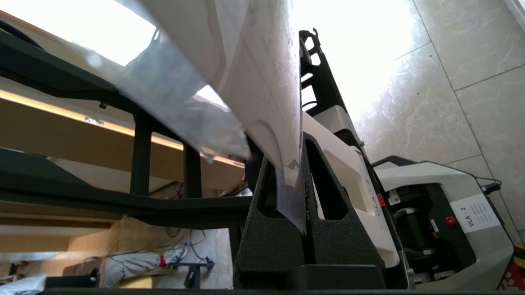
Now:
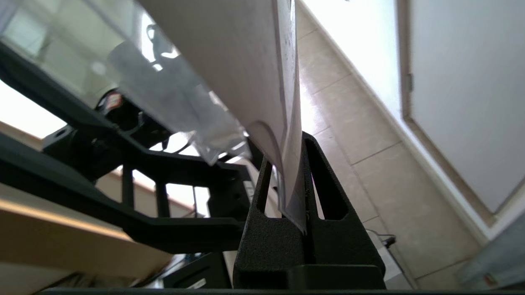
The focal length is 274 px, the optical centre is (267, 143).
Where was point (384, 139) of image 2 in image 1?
[510, 56]
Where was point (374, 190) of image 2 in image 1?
[481, 124]
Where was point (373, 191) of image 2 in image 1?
[479, 125]
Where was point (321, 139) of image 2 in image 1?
[417, 58]
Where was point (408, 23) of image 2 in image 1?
out of view
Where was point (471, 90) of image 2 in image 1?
out of view
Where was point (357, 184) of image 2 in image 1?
[459, 115]
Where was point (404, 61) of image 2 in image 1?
out of view
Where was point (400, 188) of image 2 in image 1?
[522, 123]
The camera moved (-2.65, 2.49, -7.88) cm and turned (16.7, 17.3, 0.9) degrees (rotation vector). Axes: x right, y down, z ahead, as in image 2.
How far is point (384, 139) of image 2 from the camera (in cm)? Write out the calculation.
Match in image 1: (510, 56)
Lens distortion: small
With the camera's turn undone = (510, 56) rotated by (-16.7, -17.3, -0.9) degrees = (383, 144)
Parallax in y = 144 − 139 = 5 px, too small to triangulate
Depth ≈ 142.5 cm
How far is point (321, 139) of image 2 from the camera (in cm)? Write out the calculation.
Match in image 1: (417, 58)
Lens distortion: small
With the camera's turn undone = (417, 58) rotated by (-16.7, -17.3, -0.9) degrees = (317, 144)
Parallax in y = 144 − 139 = 5 px, too small to triangulate
Depth ≈ 160.8 cm
